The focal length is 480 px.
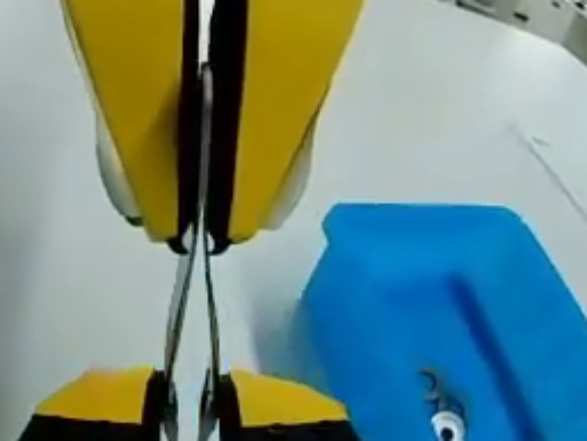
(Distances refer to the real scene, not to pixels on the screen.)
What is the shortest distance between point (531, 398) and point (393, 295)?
0.308 feet

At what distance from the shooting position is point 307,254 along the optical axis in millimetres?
249

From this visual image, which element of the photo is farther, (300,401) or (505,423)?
(505,423)

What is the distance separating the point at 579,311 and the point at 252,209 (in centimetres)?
20.1

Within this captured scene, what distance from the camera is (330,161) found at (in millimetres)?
316

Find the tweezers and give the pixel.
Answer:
(179, 323)

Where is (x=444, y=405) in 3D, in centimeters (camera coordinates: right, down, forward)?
(7.0, 8.3, 20.0)

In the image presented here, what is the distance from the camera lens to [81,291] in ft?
0.615

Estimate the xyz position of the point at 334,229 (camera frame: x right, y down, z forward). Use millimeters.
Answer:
(16, 4, 192)

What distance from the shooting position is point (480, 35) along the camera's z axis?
75.4 centimetres

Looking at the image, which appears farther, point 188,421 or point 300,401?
point 188,421

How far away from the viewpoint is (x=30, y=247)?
19.2cm

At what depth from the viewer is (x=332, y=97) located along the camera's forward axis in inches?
15.25

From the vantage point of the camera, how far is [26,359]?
157mm

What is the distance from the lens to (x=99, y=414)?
8.0cm

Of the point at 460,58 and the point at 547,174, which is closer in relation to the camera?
the point at 547,174

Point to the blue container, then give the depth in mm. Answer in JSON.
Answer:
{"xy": [556, 373], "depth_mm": 205}

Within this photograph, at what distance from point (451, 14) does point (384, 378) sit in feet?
2.641
